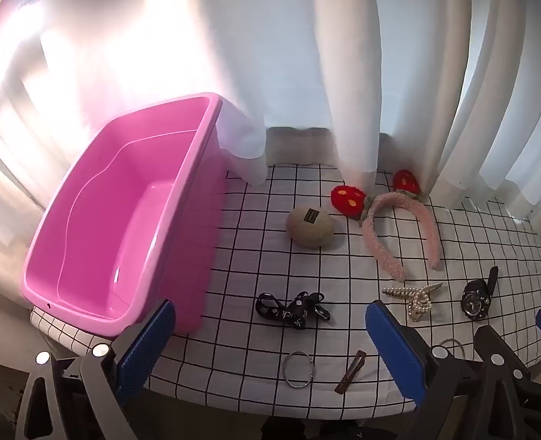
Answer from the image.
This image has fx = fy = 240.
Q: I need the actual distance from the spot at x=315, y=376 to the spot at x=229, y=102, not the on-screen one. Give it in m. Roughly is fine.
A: About 0.41 m
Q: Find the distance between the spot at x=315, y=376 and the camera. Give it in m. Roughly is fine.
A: About 0.26 m
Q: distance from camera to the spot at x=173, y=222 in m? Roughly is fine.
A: About 0.19 m
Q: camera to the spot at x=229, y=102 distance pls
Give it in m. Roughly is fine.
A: About 0.32 m
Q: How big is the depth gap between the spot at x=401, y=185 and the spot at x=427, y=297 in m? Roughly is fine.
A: About 0.11 m
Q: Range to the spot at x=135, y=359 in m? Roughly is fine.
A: About 0.06 m
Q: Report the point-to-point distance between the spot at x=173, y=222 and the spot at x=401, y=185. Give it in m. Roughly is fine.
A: About 0.39 m
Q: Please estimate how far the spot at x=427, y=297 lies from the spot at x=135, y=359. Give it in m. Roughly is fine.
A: About 0.35 m
